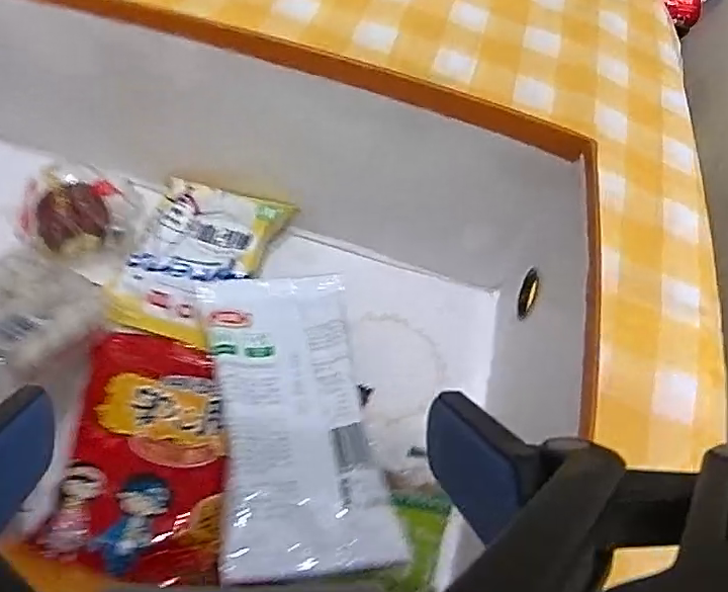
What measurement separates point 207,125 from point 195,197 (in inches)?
1.55

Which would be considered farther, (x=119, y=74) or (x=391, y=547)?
(x=119, y=74)

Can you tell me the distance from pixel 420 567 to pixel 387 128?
6.95 inches

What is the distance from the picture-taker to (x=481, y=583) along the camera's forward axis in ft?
0.224

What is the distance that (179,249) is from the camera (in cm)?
34.2

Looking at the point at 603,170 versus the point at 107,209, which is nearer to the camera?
the point at 107,209

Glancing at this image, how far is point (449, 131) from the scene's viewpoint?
30.8 cm

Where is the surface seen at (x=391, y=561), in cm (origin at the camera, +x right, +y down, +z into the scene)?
(1.2, 9.2, 25.3)

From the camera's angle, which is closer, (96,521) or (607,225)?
(96,521)

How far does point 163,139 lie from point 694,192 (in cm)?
34.4

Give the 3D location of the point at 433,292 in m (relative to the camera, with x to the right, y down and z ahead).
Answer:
(0.035, -0.001, 0.382)

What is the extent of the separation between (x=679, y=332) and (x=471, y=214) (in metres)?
0.157

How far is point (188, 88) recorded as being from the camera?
31.6 centimetres

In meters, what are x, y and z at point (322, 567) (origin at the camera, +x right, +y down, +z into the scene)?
(-0.012, 0.092, 0.247)

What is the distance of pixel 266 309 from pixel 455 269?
10.5cm

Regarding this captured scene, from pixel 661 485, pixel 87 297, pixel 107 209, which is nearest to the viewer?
pixel 661 485

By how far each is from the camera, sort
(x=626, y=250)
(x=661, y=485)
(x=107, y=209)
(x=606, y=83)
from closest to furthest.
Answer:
1. (x=661, y=485)
2. (x=107, y=209)
3. (x=626, y=250)
4. (x=606, y=83)

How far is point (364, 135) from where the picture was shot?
0.320 meters

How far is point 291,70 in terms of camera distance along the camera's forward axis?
29.9 cm

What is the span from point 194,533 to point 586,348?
154 mm

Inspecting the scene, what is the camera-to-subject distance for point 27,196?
1.156 feet

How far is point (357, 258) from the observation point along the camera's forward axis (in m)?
0.383

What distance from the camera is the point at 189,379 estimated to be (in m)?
0.303
